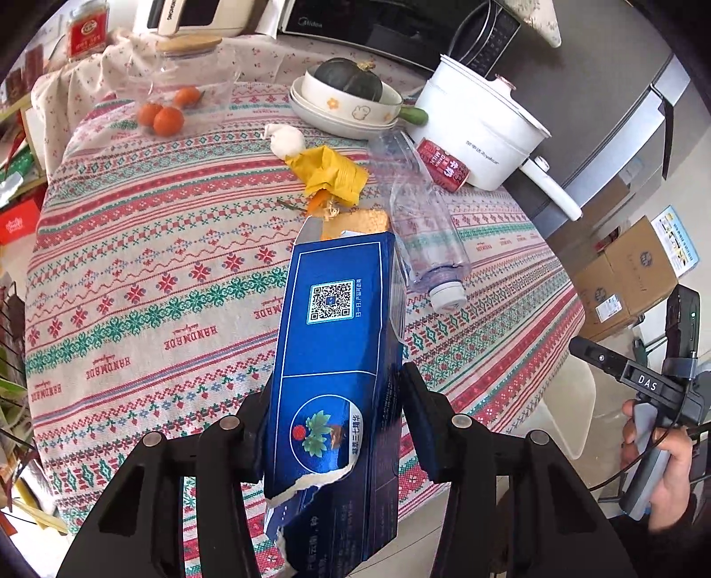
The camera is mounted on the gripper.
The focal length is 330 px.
the spot at pixel x=483, y=507 vs the spot at pixel x=326, y=452 farther:
the spot at pixel x=326, y=452
the spot at pixel x=430, y=385 depth estimate:
22cm
the spot at pixel x=326, y=133 depth:
35cm
farther item, the spot at pixel x=133, y=173 vs the spot at pixel x=429, y=125:
the spot at pixel x=429, y=125
the spot at pixel x=429, y=125 distance from the spot at pixel x=431, y=273:
30cm
the spot at pixel x=431, y=273 distance from lens:
22cm
